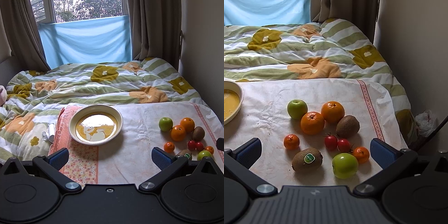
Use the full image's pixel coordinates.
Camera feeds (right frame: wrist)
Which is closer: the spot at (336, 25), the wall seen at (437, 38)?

wall seen at (437, 38)

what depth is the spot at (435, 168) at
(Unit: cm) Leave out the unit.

7.2

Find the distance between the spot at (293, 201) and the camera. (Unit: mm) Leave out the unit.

51

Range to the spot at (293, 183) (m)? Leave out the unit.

0.328

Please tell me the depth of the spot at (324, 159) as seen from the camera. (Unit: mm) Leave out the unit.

376

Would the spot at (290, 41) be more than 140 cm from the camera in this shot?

no

